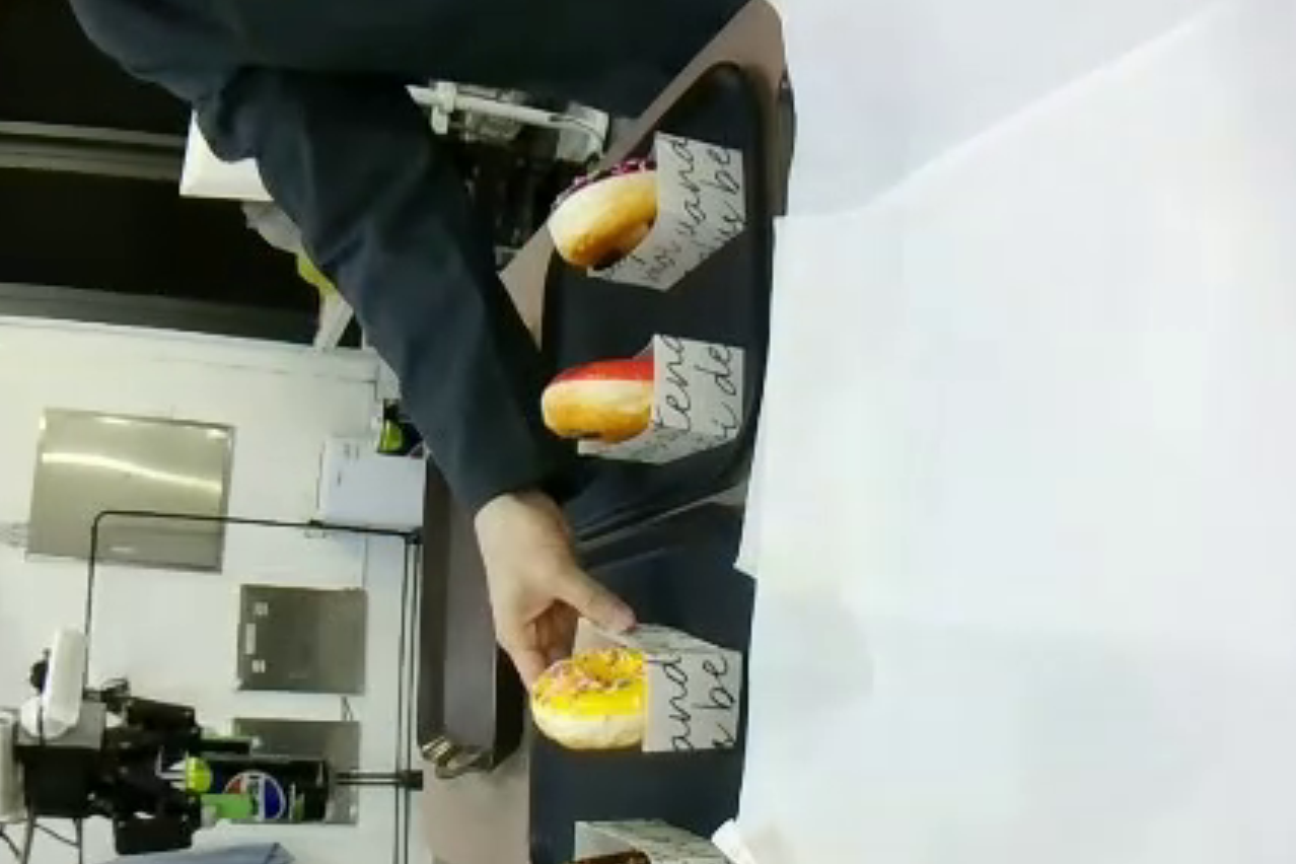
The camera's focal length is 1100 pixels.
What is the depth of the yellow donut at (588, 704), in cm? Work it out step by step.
Actual size ~ 5.2 cm
Opposite edges: (590, 652), (590, 749)
Apparent size = 749 - 652 = 97 px
Distance = focal length * actual size / apparent size = 1100 * 5.2 / 97 = 59.0 cm
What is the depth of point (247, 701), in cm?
337.5
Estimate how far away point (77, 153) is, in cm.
337.6
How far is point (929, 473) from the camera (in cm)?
42.4
